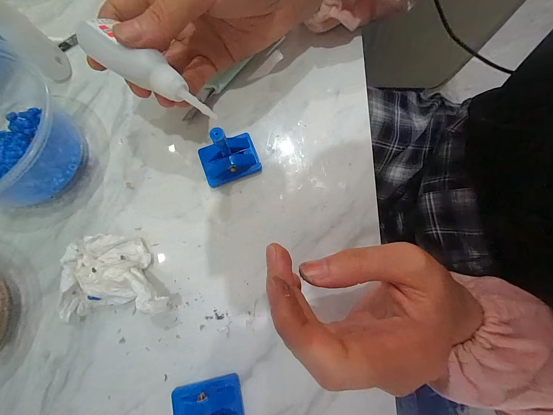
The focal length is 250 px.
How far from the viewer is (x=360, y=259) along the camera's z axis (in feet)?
0.40

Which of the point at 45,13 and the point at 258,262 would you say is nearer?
the point at 258,262

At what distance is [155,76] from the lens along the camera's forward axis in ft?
0.47

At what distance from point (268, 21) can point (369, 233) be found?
170 mm

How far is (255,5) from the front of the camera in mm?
157

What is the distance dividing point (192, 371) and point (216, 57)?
0.23 meters

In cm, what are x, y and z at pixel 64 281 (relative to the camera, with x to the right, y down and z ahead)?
(-14.0, 4.9, 16.4)

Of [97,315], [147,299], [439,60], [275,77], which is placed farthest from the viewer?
[439,60]

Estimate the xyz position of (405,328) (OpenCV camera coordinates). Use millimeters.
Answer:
(55, 51, 105)

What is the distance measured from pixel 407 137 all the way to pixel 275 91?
0.23 m

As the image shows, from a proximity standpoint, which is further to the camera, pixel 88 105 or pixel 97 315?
pixel 88 105

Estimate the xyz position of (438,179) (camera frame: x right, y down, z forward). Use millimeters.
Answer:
(220, -37, 337)

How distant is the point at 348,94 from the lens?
0.716 ft

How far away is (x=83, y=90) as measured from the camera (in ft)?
0.72

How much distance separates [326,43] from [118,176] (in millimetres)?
218

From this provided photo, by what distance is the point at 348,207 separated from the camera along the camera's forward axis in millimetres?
197

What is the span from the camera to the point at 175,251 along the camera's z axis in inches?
7.50

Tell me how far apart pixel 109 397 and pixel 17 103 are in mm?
248

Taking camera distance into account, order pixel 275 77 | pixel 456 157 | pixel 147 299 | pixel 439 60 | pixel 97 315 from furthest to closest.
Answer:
1. pixel 439 60
2. pixel 456 157
3. pixel 275 77
4. pixel 97 315
5. pixel 147 299

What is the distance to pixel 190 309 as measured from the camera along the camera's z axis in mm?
181

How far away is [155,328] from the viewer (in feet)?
0.59

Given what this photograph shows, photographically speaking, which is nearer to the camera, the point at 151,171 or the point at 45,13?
the point at 151,171

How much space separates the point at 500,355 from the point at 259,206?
0.18 m
